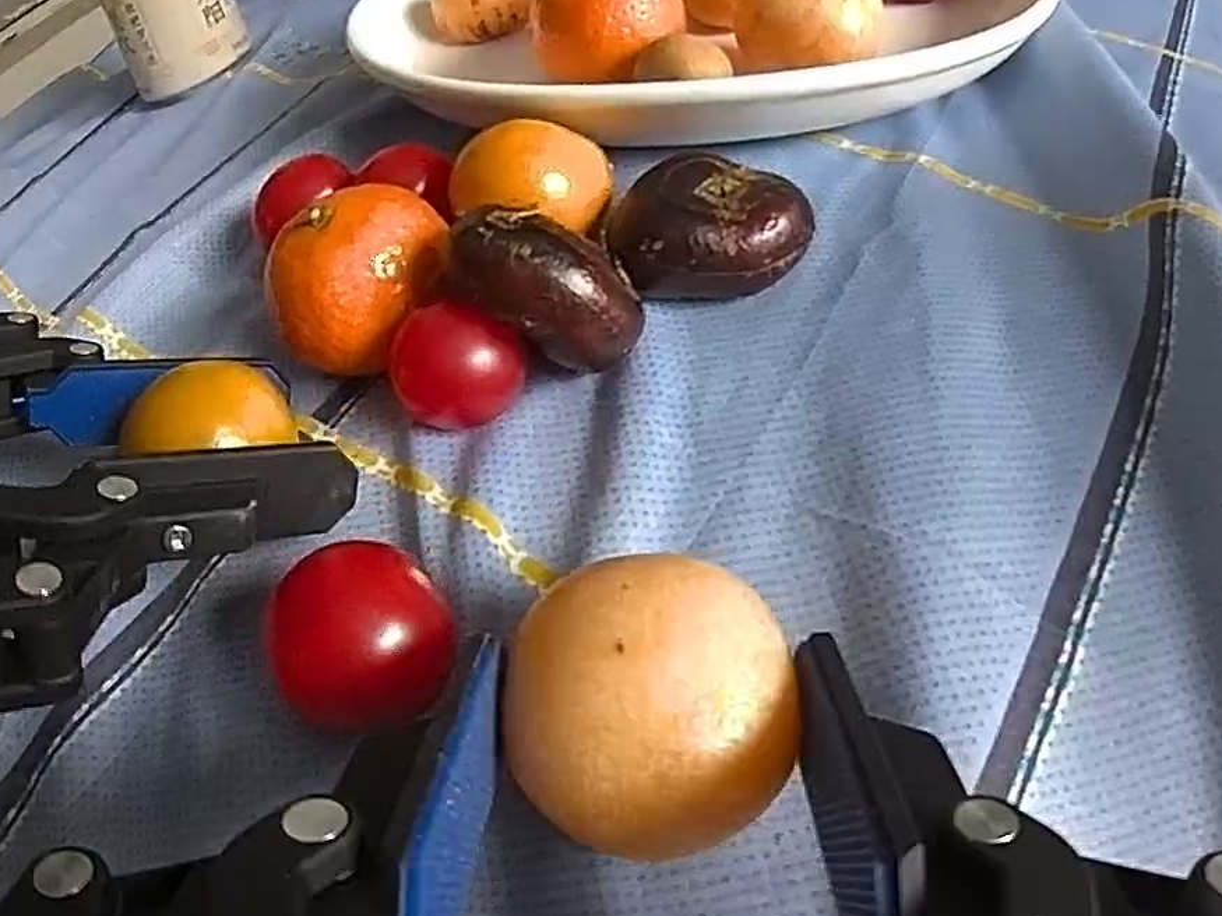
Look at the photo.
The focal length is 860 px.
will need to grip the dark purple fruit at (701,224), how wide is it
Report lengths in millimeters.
47
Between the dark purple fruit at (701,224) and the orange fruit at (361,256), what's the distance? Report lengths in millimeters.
73
